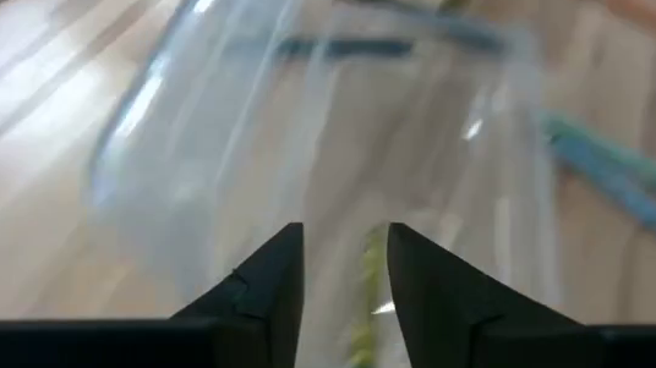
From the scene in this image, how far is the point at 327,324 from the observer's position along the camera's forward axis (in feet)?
0.624

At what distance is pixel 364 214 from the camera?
0.219m

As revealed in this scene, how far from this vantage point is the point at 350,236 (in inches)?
8.38

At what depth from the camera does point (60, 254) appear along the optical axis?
0.206 m

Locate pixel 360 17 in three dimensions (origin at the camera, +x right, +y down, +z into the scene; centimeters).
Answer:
(2.5, -12.9, 30.4)

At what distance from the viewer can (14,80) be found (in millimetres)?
269

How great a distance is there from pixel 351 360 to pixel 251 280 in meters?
0.129

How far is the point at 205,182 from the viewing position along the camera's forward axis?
22.9 centimetres

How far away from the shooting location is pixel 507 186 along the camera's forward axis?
0.228m

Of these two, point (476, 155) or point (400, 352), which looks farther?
point (476, 155)

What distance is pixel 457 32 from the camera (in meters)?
0.295

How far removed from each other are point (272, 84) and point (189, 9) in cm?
11.1

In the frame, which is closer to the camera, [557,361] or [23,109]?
[557,361]

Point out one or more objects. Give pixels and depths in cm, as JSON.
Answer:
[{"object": "crayon", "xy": [367, 301], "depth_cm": 19.5}]

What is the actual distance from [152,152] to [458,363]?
22.1 cm

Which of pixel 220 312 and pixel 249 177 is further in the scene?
pixel 249 177

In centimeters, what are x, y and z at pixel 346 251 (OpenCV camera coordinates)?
(1.0, 3.5, 20.8)

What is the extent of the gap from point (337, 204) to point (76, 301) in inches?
5.59
